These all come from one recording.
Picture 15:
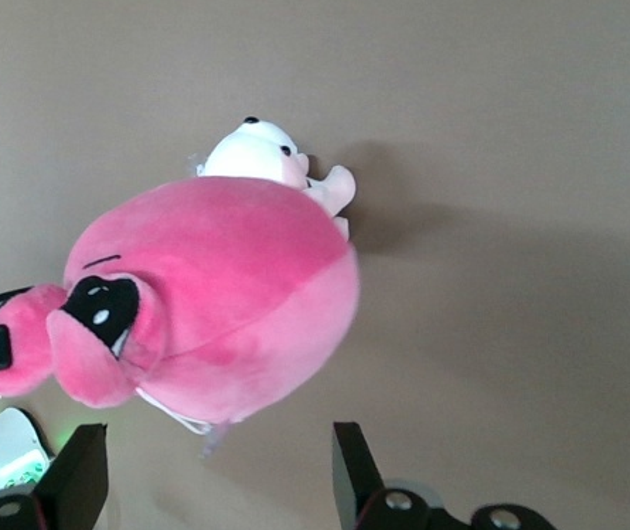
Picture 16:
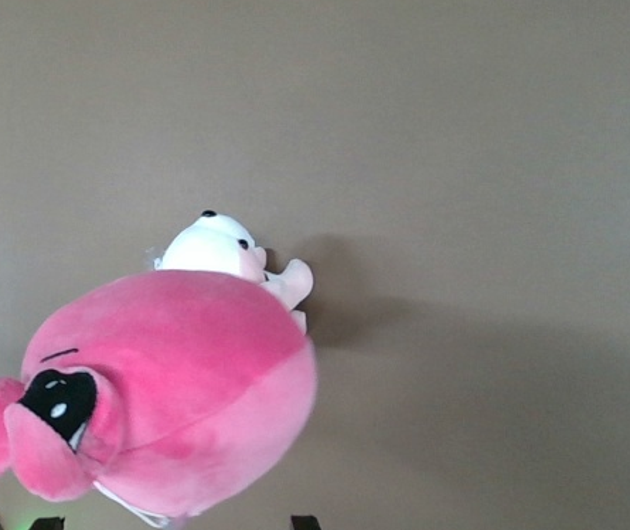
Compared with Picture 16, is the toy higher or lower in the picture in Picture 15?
Higher
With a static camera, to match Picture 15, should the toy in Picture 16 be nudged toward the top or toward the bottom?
Toward the top
